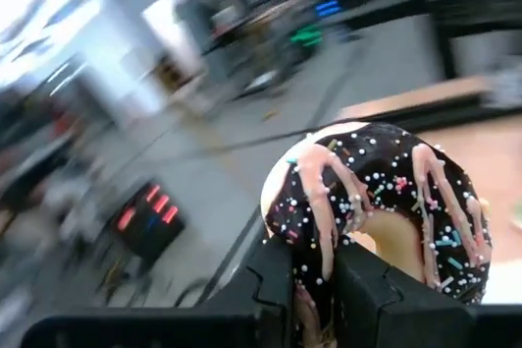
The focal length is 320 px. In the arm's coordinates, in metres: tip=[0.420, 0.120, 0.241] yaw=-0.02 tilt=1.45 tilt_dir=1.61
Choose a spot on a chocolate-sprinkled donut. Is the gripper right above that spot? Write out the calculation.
Chocolate-sprinkled donut: at (378, 209)
Spot straight below the gripper: (303, 235)
Offset right in the picture ~ 0.026 m
Offset up in the picture ~ -0.006 m, ignoring height (the point only appears above the landing spot because of the viewpoint)
Picture right, in the arm's axes = (cos(yaw), sin(yaw)) = (cos(-0.02), sin(-0.02)) = (1.000, -0.020)
Picture up, in the arm's axes = (-sin(yaw), cos(yaw)) = (0.020, 1.000)
Move = offset right * picture right + offset up * picture up = 0.026 * (1.000, -0.020) + (-0.006) * (0.020, 1.000) = (0.026, -0.007) m
New position = tip + move = (0.420, 0.120) + (0.026, -0.007) = (0.446, 0.113) m
Length of the move = sqrt(0.026**2 + (-0.007)**2) = 0.027 m
Lined up (within 0.02 m)? 0.027 >= 0.02, so no
